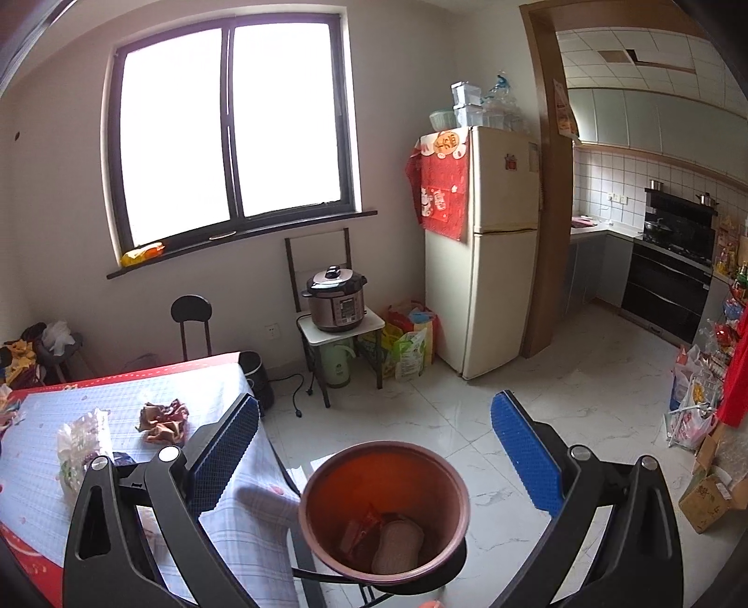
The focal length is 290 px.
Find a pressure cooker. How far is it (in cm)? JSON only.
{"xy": [336, 299], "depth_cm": 127.4}
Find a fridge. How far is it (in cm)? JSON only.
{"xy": [481, 252], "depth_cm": 124.8}
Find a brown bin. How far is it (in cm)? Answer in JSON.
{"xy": [383, 509], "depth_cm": 50.9}
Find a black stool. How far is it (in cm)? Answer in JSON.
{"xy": [191, 318], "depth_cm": 107.4}
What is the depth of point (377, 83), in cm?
128.8
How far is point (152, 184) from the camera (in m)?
1.10
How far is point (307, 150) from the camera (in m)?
1.45
